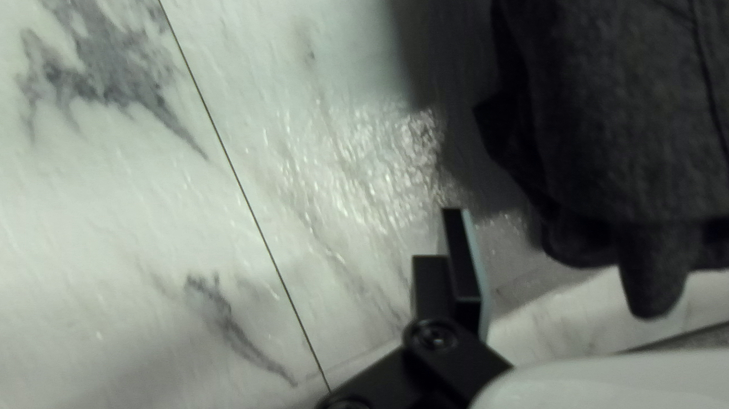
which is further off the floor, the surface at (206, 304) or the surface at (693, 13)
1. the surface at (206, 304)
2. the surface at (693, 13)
2.
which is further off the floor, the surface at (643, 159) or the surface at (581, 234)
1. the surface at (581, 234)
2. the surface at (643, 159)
2.
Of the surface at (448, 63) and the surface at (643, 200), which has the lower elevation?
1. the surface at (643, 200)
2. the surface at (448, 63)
2.
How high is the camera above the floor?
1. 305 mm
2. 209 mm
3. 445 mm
2.
